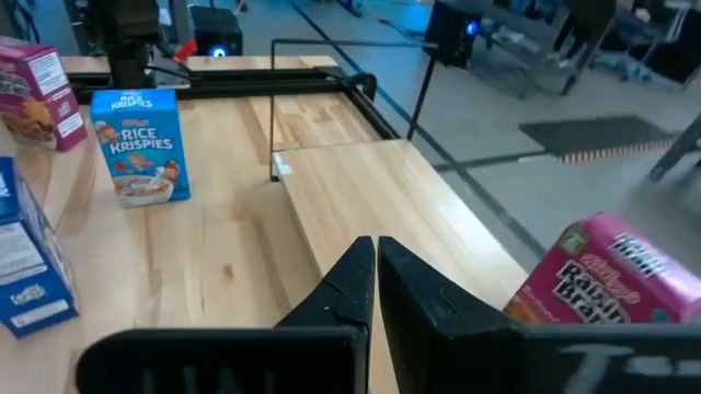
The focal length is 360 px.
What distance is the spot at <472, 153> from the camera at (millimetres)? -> 2285 millimetres
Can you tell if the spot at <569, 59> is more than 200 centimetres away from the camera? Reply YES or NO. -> YES
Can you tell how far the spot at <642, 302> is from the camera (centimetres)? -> 19.5 centimetres
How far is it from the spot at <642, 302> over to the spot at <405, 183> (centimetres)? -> 26.5 centimetres
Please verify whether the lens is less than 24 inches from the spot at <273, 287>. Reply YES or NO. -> YES
